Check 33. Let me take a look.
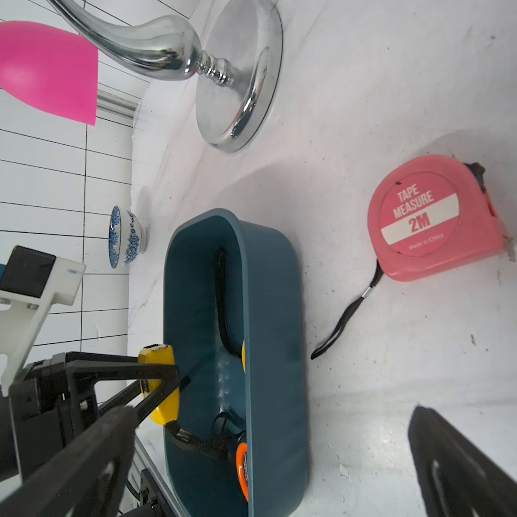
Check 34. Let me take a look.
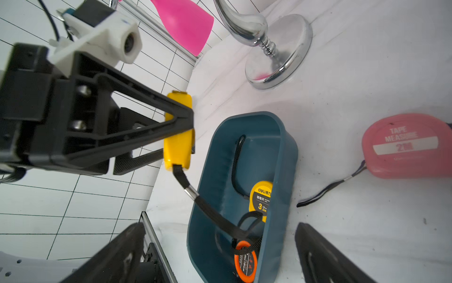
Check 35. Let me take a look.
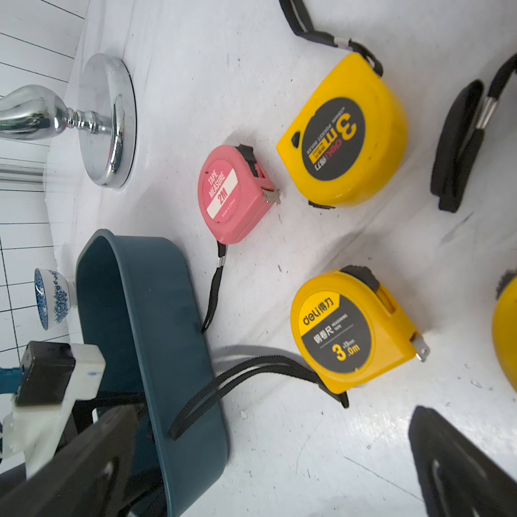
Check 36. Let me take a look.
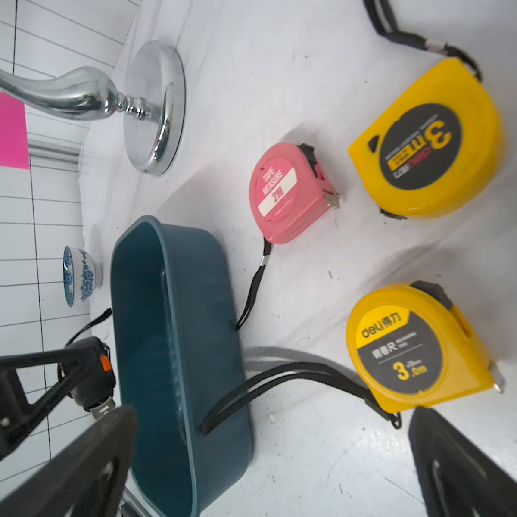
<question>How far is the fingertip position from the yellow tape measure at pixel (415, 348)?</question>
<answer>7.5 cm.</answer>
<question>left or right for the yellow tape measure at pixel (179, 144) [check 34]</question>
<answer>Left.</answer>
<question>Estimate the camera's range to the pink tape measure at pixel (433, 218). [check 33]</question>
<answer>14.7 cm.</answer>
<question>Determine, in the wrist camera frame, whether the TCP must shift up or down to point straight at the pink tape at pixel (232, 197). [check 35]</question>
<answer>Up.</answer>
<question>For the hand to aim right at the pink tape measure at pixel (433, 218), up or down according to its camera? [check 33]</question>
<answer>Up.</answer>
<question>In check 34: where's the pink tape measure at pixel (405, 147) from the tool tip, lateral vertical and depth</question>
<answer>17.4 cm to the right, 1.7 cm up and 7.0 cm forward.</answer>
